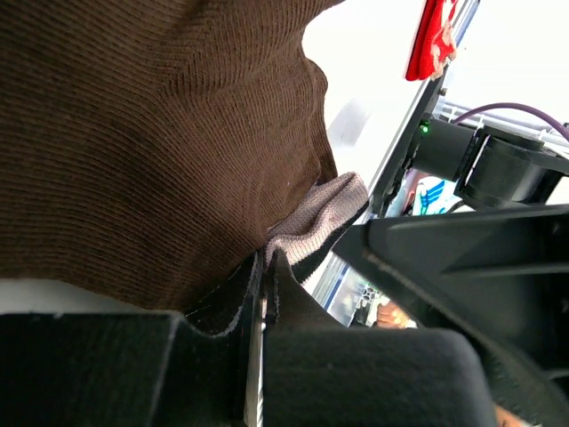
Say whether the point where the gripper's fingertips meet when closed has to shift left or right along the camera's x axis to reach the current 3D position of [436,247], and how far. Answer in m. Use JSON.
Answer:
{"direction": "right", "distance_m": 0.066}

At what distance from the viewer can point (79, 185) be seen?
72 mm

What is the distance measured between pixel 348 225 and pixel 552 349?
0.305ft

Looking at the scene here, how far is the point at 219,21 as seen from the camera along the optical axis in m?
0.078

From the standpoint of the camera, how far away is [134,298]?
0.093m

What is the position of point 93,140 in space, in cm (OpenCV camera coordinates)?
(-3.8, -1.5, 6.9)

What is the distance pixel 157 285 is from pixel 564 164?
0.387 meters

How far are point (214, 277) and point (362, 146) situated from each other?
0.170 meters

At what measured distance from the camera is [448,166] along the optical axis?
0.387 metres

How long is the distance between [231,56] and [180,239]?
50mm

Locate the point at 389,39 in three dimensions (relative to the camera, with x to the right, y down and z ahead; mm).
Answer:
(64, -106, 208)

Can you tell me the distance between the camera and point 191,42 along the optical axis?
2.97 inches

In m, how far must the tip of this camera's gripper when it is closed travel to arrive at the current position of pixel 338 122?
0.084

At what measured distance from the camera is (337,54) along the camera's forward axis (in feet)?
0.490

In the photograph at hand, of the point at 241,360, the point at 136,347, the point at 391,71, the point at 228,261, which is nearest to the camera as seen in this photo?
the point at 136,347

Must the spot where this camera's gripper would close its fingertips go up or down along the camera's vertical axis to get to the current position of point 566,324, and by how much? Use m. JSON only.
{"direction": "down", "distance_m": 0.024}

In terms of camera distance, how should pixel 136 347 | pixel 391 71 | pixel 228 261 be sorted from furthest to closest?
pixel 391 71 > pixel 228 261 > pixel 136 347

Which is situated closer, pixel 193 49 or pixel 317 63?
pixel 193 49

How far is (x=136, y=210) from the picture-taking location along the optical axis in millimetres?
84

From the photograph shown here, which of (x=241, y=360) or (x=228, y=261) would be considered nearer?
(x=241, y=360)

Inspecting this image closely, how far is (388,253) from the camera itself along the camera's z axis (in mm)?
134

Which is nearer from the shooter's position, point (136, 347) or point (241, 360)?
point (136, 347)

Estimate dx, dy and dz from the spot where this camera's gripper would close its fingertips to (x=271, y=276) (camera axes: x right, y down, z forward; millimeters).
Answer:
(2, 2, -36)

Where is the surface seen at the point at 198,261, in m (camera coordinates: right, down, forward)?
(-0.026, 0.014, 0.108)

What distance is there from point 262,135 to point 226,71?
3.1 cm

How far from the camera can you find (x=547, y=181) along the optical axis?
0.339 metres

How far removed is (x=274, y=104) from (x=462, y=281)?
9.8 cm
